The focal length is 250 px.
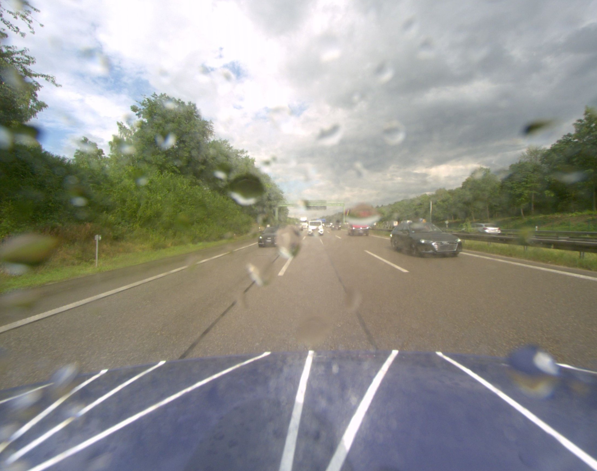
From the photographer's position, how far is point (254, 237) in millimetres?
33993

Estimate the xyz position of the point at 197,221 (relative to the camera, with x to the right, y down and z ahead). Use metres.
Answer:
(-9.77, -1.42, 24.74)

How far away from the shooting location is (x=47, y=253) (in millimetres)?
11510

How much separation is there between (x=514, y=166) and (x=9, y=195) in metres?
65.0

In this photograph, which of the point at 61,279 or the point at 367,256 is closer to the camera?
the point at 61,279

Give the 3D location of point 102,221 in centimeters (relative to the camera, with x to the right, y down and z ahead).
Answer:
(-1145, -85, 1527)

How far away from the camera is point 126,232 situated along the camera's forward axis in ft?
54.6

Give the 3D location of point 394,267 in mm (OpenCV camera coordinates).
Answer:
(3459, 1137, 8695)

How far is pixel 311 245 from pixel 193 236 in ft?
37.2

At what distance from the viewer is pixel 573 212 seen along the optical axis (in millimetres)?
41047

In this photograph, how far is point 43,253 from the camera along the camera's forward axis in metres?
11.3

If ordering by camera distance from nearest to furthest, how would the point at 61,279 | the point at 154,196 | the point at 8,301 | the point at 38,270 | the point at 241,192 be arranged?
the point at 8,301 < the point at 61,279 < the point at 38,270 < the point at 154,196 < the point at 241,192

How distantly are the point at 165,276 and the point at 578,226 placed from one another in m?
47.1

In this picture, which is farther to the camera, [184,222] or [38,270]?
[184,222]

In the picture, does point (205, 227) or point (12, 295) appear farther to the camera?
point (205, 227)

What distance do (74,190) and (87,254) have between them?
14.8ft

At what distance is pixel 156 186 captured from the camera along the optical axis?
20978 mm

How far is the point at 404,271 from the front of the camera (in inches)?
317

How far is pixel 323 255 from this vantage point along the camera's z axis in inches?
499

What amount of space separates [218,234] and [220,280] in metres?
21.5

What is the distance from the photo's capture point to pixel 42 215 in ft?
42.9

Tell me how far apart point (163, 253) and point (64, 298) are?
37.5 ft

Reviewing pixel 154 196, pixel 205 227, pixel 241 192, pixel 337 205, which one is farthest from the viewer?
pixel 337 205
